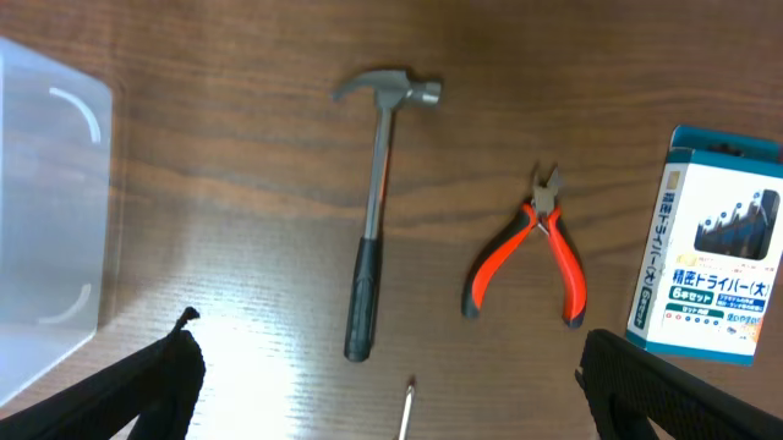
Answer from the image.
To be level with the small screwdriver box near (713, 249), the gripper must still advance 146 mm.
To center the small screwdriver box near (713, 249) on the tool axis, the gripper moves 204 mm to the right and 50 mm down.
